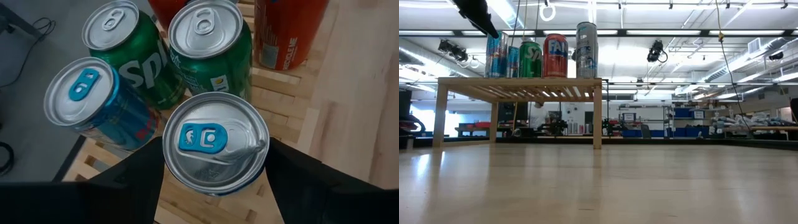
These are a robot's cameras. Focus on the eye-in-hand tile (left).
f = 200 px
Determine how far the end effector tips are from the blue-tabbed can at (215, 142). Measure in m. roughly 0.018 meters
